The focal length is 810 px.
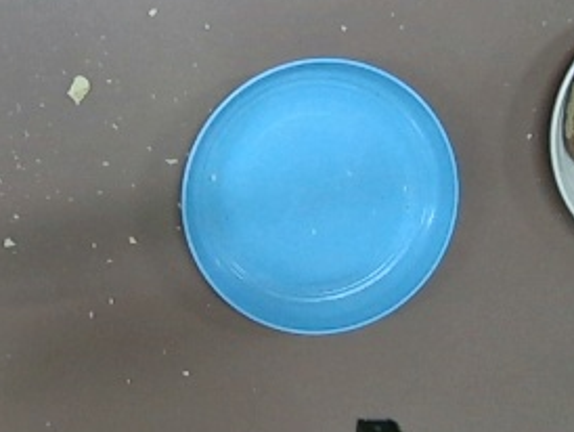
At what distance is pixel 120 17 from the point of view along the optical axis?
55.5cm

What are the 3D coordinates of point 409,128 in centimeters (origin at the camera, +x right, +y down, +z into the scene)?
(8.7, -6.4, 60.6)

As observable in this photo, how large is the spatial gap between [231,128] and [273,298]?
0.428ft

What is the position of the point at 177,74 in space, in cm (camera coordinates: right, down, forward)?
(-7.9, -10.2, 57.2)

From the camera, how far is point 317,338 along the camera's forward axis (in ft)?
2.09

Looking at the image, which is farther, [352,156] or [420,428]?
[420,428]

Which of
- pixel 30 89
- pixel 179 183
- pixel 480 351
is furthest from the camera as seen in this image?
pixel 480 351

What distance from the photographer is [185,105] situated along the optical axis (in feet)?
1.90

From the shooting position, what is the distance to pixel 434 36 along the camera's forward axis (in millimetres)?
605

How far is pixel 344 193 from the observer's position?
0.61 metres

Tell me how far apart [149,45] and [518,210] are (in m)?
0.30

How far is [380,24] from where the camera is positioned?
0.59m

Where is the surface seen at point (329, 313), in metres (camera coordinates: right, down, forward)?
(0.029, 0.070, 0.623)

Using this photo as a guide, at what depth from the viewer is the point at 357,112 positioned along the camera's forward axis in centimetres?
59.8

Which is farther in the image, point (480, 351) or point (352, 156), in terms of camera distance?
point (480, 351)

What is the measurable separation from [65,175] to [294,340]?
0.21 m

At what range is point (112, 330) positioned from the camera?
0.60 m

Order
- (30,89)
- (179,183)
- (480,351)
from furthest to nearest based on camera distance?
(480,351)
(179,183)
(30,89)

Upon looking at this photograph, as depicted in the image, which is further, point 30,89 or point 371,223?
point 371,223

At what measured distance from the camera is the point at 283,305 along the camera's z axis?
61.6 centimetres

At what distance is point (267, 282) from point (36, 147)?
196 mm

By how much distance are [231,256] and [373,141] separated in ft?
0.44

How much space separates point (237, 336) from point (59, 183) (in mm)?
176
